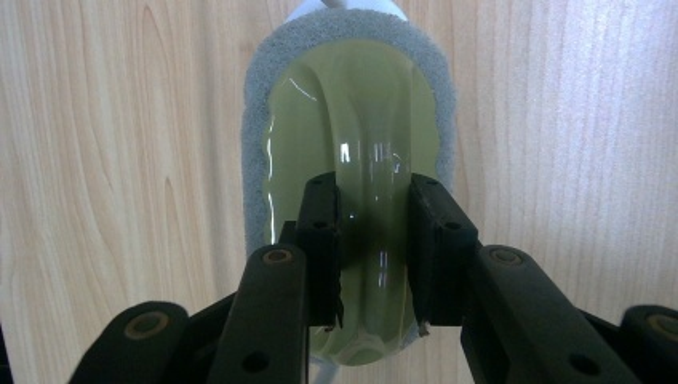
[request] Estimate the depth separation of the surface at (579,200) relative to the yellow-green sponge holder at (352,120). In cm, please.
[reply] Around 5.5 cm, I think.
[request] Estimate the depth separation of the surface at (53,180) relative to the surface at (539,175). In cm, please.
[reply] Around 8.5 cm, I think.
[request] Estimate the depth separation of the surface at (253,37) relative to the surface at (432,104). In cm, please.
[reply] Around 5.7 cm, I think.
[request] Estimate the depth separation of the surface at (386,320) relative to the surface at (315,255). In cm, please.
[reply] Around 2.2 cm, I think.
